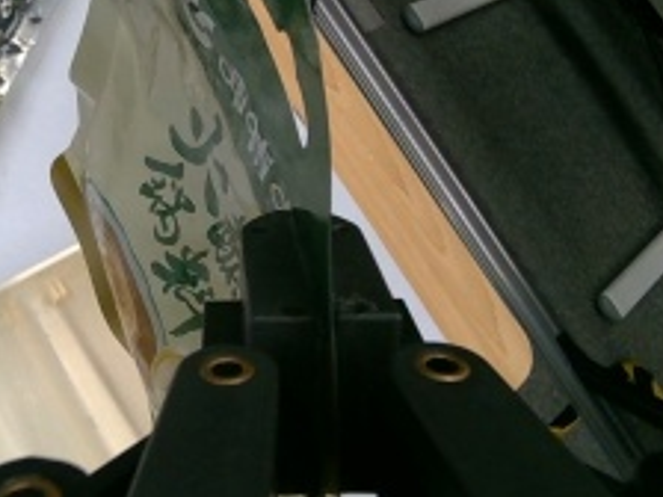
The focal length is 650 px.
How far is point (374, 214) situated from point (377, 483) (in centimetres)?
38.5

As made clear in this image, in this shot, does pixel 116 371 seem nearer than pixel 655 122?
Yes

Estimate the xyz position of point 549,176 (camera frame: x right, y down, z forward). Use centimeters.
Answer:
(50.0, -17.2, 158.0)

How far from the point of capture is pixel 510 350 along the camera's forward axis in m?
0.497

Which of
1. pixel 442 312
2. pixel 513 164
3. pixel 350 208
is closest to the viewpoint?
pixel 350 208

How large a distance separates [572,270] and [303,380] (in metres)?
1.555

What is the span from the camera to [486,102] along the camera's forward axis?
1.546 metres

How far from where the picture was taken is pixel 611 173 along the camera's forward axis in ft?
5.548

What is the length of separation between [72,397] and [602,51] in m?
1.825

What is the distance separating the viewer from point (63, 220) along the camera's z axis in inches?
13.24

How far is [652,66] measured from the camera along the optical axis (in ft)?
6.270

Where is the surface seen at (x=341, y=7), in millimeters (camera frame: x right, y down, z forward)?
(20, -525, 1391)

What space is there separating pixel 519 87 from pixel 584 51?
295 millimetres

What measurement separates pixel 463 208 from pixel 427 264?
3.193ft

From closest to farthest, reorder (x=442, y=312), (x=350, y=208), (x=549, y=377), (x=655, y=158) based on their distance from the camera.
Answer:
1. (x=350, y=208)
2. (x=442, y=312)
3. (x=549, y=377)
4. (x=655, y=158)

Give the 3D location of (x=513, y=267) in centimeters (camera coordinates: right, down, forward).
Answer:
(37.7, 3.9, 143.0)

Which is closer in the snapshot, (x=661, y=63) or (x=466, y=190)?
(x=466, y=190)

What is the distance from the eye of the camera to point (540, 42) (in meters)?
1.695

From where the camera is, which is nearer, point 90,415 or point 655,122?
point 90,415

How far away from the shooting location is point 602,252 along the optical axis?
5.238ft

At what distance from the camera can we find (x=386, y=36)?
1.449 metres

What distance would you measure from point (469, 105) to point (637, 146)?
54.2 centimetres

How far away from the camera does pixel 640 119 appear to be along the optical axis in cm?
181.4
